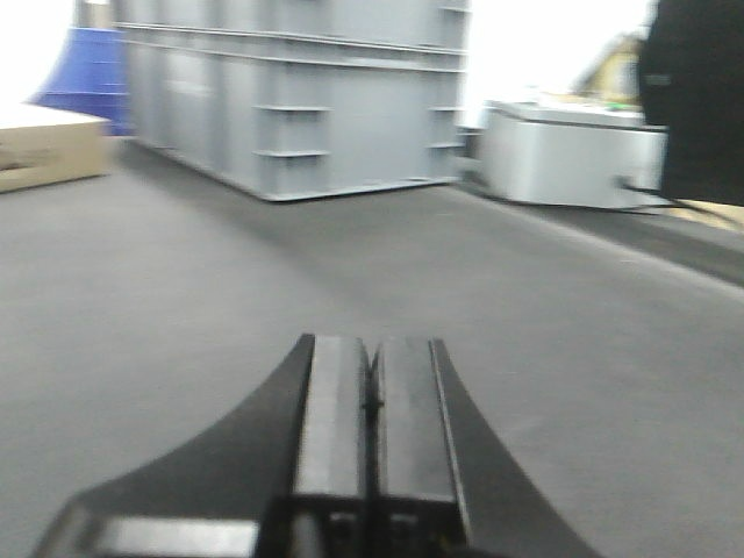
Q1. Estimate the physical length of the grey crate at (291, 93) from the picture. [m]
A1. Around 0.624 m.

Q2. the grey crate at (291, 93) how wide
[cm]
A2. Around 22.0 cm.

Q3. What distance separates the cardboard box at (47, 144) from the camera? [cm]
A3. Around 82.4 cm.

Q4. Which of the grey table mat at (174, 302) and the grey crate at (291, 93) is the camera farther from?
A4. The grey crate.

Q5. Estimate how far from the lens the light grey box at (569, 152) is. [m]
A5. Around 0.910 m.

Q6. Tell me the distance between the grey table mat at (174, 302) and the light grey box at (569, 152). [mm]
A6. Around 672 mm.

